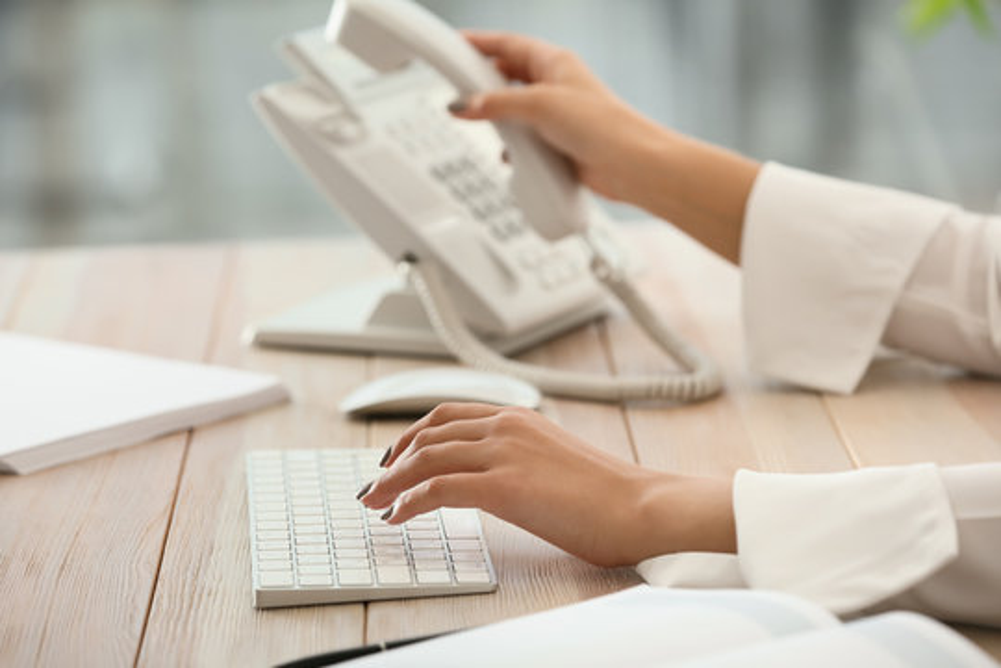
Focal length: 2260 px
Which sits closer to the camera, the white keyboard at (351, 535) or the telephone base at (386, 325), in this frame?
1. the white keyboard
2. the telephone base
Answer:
1
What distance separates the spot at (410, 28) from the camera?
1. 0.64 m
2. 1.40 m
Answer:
2
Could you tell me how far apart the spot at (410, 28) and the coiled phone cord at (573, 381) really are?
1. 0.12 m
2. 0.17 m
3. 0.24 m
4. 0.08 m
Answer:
3
